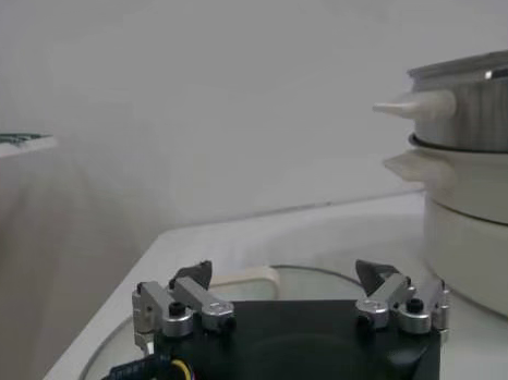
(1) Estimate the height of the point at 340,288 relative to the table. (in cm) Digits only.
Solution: 0.0
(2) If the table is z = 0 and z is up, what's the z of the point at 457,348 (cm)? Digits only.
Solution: 0.0
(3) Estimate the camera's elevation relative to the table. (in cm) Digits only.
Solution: 20.8
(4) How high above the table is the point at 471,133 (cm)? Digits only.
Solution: 16.2
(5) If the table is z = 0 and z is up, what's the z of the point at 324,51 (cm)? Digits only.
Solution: 28.2
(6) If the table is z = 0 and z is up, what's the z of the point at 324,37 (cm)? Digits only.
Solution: 30.5
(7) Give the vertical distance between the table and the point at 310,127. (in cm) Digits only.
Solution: 15.3
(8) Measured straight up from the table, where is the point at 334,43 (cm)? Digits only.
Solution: 29.3
